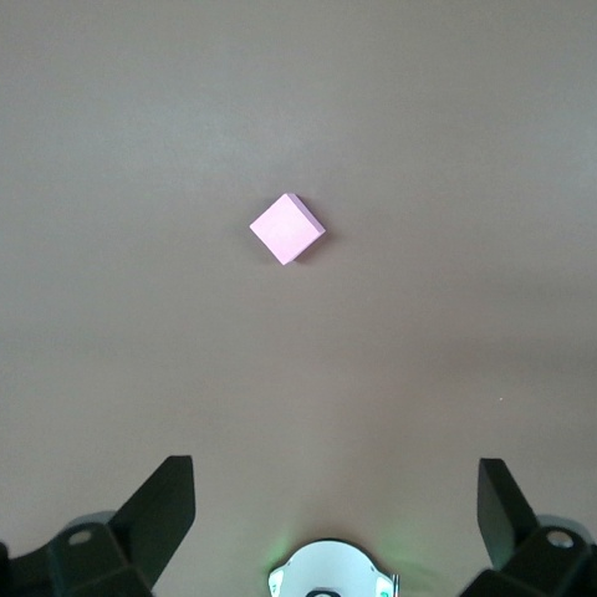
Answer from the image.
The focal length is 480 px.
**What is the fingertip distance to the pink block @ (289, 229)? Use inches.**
17.3 inches

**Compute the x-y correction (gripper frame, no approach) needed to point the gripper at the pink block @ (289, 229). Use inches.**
left 3.2 inches; up 4.5 inches

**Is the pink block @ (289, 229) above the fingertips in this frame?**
yes

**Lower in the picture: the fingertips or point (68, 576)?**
point (68, 576)

